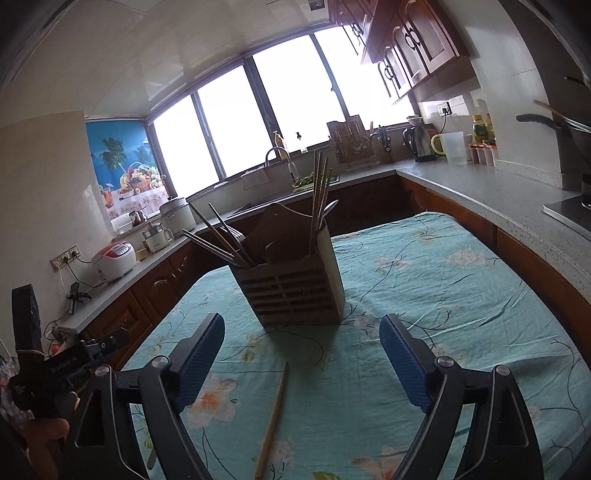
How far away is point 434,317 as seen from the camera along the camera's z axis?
241 mm

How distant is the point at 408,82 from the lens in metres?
0.899

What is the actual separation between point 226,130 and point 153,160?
2.831 ft

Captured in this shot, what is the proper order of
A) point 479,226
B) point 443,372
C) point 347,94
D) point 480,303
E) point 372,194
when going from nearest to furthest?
point 443,372 → point 480,303 → point 479,226 → point 372,194 → point 347,94

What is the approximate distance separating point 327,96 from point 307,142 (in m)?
0.434

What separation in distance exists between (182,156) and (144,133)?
1.810 feet

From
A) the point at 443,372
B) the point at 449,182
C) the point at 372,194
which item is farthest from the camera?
the point at 372,194

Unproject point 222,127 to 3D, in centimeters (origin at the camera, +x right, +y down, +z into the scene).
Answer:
(-70.3, -112.9, 174.5)

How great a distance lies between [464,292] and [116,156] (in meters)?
2.337

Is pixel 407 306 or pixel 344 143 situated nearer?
pixel 407 306

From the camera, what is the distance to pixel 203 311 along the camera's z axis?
0.464 m

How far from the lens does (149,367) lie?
62 mm

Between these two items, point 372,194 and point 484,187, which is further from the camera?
point 372,194

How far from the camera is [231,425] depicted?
0.193 meters

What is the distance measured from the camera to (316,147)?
1698mm

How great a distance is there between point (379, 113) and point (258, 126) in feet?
3.353

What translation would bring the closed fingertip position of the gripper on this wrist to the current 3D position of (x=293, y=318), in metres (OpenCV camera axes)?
(-0.011, 0.061, 0.199)

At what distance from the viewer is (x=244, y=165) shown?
1.873 metres

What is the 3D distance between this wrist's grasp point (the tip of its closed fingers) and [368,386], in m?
0.139

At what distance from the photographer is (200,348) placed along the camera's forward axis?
0.269ft

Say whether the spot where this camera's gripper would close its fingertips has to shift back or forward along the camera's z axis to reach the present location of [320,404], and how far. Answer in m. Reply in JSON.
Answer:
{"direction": "forward", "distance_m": 0.066}

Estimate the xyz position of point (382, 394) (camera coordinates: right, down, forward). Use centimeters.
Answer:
(8.1, 13.9, 18.1)

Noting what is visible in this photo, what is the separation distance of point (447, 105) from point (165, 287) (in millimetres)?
2033

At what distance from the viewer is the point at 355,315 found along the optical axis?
1.001 feet

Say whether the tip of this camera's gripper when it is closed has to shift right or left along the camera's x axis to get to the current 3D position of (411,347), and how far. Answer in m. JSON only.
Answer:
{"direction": "right", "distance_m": 0.044}

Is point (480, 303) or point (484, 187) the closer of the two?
point (480, 303)

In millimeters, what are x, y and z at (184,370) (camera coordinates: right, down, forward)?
(-42, 43, 67)
